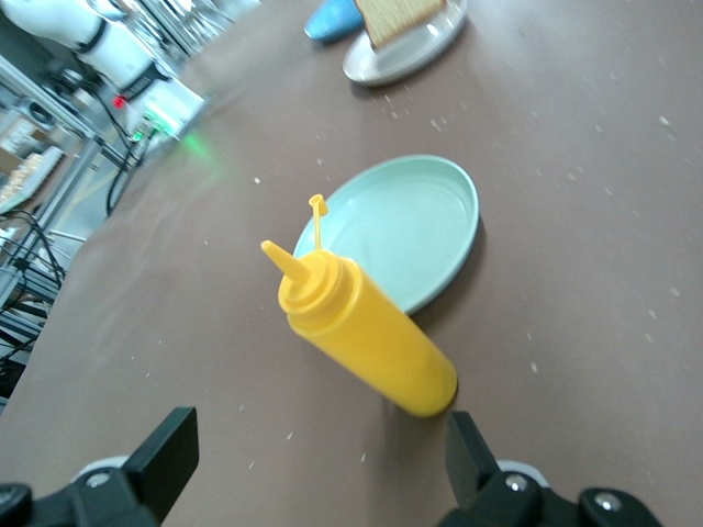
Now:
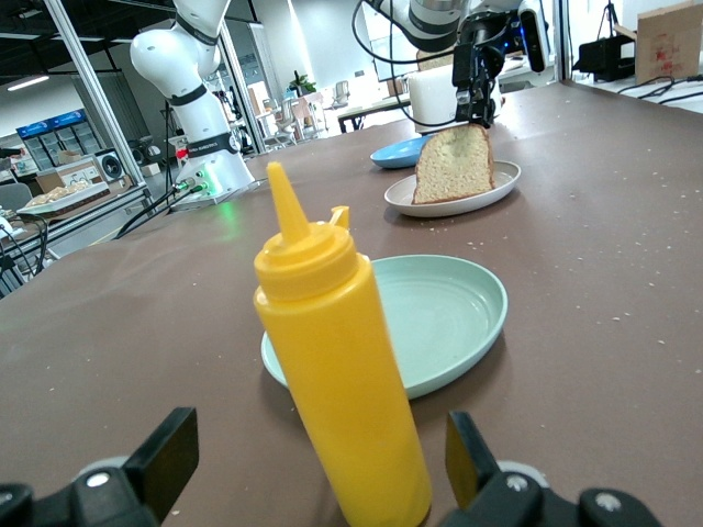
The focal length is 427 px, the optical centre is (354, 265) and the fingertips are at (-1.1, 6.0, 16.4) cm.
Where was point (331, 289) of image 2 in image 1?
[343, 305]
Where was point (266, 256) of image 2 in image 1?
[288, 301]
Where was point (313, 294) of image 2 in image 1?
[333, 314]
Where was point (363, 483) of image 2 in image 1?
[406, 391]
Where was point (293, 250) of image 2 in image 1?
[306, 293]
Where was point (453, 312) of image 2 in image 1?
[434, 209]
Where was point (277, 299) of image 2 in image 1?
[308, 325]
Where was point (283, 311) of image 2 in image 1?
[316, 332]
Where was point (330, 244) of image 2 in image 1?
[328, 276]
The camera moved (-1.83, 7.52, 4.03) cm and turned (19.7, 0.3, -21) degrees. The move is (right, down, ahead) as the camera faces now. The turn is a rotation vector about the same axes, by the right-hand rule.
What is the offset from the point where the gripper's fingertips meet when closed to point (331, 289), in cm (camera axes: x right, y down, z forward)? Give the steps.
Match in image 1: (343, 305)
Lens distortion: small
With the camera's turn undone = (343, 305) rotated by (-19.7, -0.3, 21) degrees = (296, 453)
Shift in y = 453 - 289 = 164 px
Pixels from centre = 453 - 265 = 188 px
Depth = (focal length × move down - pixels from centre × move ahead) / shift = (427 × 7.52 - 188 × 4.03) / 164 = (3211.04 - 757.64) / 164 = 2453.4 / 164 = 15.0 cm
Right of the camera = (x - centre x) × depth / focal length = (331 - 354) × 15.0 / 427 = -0.8 cm
Down from the camera = (y - centre y) × depth / focal length = (289 - 265) × 15.0 / 427 = 0.8 cm
From the fingertips = (right, down, depth) - fingertips = (-0.8, 0.8, 15.0) - (-1.1, 6.0, 16.4) = (0.3, -5.2, -1.4) cm
Between the fingers? no
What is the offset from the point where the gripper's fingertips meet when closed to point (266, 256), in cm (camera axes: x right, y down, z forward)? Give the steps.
Match in image 1: (288, 301)
Lens distortion: small
With the camera's turn undone = (288, 301) rotated by (-19.7, -0.3, 21) degrees = (243, 426)
Shift in y = 426 - 256 = 170 px
Pixels from centre = 426 - 265 = 161 px
Depth = (focal length × move down - pixels from centre × move ahead) / shift = (427 × 7.52 - 161 × 4.03) / 170 = (3211.04 - 648.83) / 170 = 2562.21 / 170 = 15.1 cm
Right of the camera = (x - centre x) × depth / focal length = (266 - 354) × 15.1 / 427 = -3.1 cm
Down from the camera = (y - centre y) × depth / focal length = (256 - 265) × 15.1 / 427 = -0.3 cm
From the fingertips = (right, down, depth) - fingertips = (-3.1, -0.3, 15.1) - (-1.1, 6.0, 16.4) = (-2.0, -6.3, -1.3) cm
Between the fingers? no
